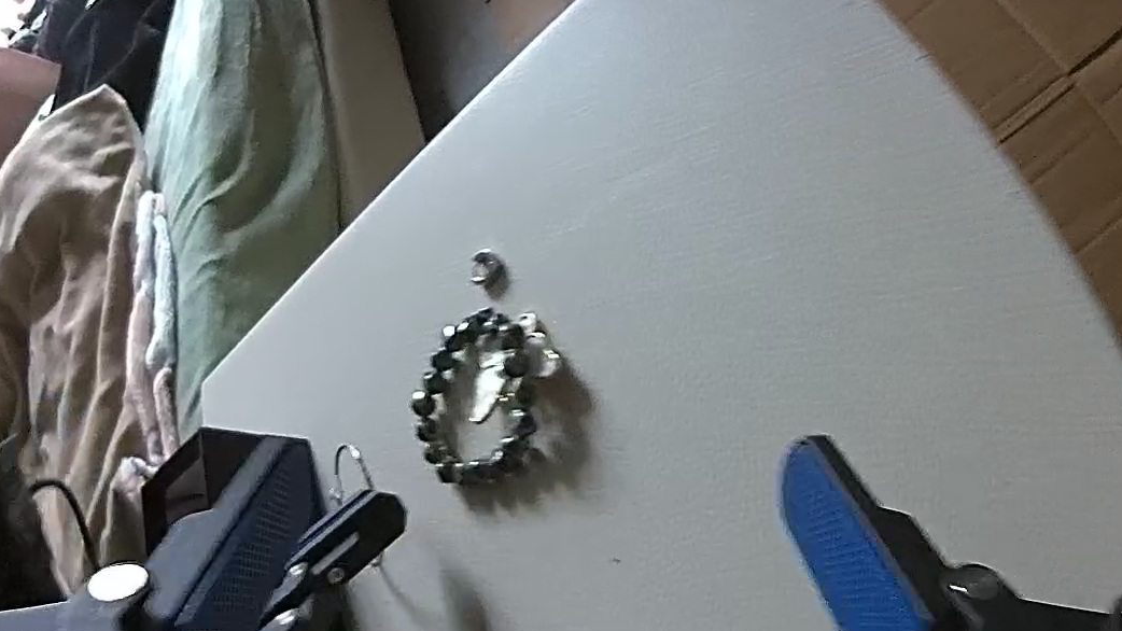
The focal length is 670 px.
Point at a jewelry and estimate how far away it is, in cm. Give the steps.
Position in the image: (510, 350)
Edges: (458, 483), (504, 314)
Apparent size = √((504 - 458)² + (483 - 314)²) = 175 px
Physical size ≈ 6.2 cm
Depth = focal length · physical size / apparent size = 670 · 6.2 / 175 = 23.7 cm
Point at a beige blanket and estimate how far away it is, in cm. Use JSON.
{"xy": [44, 369], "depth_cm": 53.4}
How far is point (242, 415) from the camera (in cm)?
35.9
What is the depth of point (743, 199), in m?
0.18
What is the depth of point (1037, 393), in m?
0.11
